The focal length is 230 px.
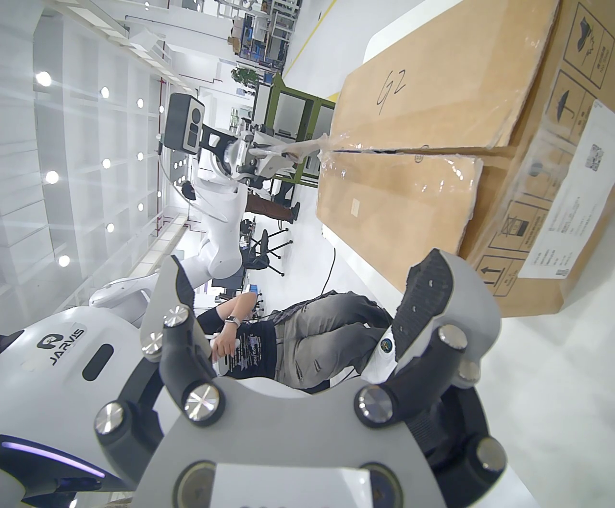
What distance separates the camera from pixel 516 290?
162mm

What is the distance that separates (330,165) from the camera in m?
0.370

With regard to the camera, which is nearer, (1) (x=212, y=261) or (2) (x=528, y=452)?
(2) (x=528, y=452)

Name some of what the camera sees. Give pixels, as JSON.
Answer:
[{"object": "clear tape", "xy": [310, 143]}]

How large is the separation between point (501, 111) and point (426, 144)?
0.170ft

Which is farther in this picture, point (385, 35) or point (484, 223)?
point (385, 35)

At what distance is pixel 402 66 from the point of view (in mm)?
199

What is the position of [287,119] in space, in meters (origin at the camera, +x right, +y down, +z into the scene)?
(-0.103, -1.059, 1.886)

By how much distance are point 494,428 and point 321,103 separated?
6.050 feet

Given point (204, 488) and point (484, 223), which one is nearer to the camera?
point (204, 488)

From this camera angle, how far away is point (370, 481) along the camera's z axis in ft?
0.155

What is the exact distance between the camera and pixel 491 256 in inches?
5.67

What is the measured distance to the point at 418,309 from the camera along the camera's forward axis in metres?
0.085

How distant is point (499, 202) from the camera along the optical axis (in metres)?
0.129

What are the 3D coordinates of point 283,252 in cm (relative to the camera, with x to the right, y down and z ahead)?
(-28.3, 10.7, 395.3)

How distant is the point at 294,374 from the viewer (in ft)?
3.330

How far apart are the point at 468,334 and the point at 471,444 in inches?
1.22

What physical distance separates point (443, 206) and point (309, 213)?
2.885 metres
